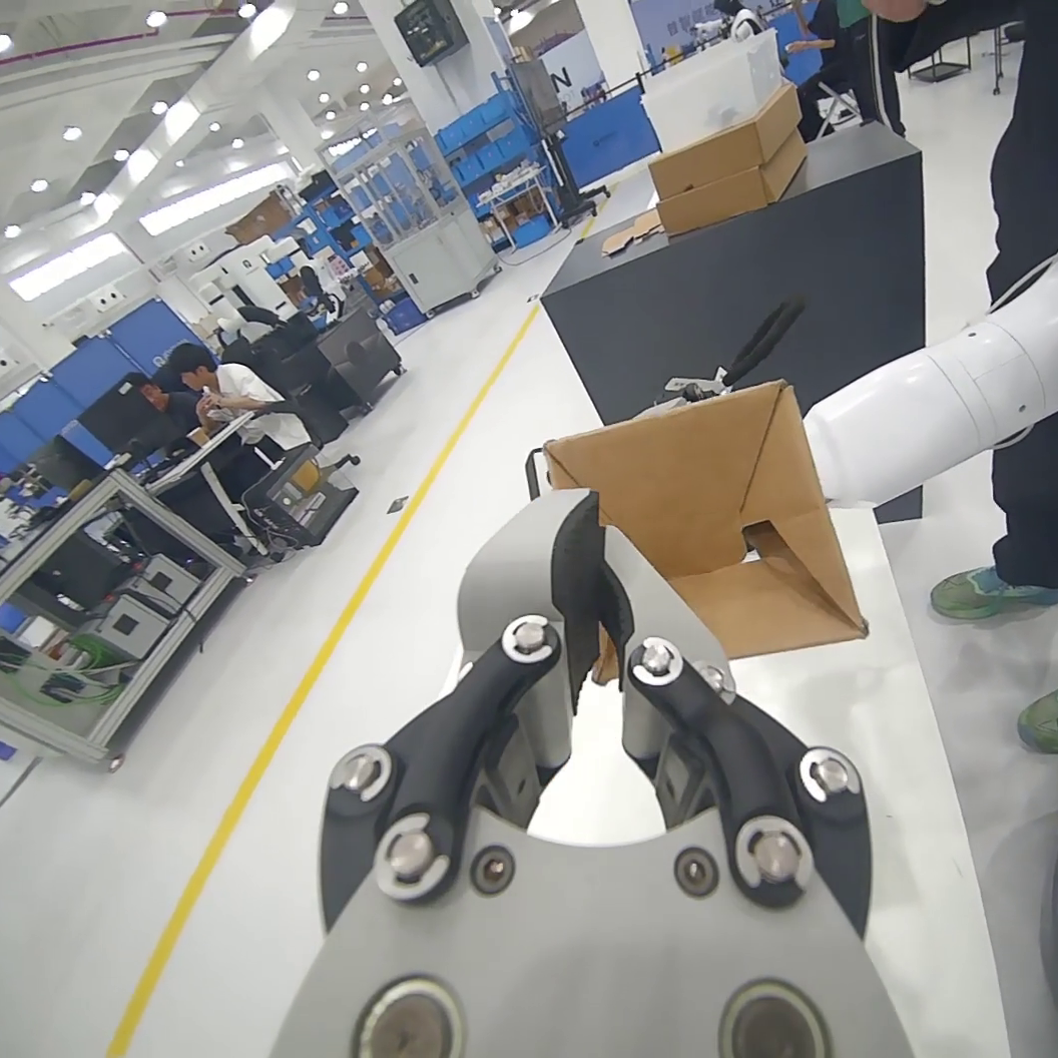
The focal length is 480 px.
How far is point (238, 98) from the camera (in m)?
5.206
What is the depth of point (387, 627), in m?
1.971
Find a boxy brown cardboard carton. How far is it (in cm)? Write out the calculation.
Location: (715, 479)
Opposite edges: (665, 413), (739, 656)
Apparent span = √((739 - 665)² + (656 - 413)²) = 254 px
Actual span ≈ 7.9 cm
Depth = focal length × actual span / apparent span = 480 × 7.9 / 254 = 14.9 cm
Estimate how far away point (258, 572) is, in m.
2.896
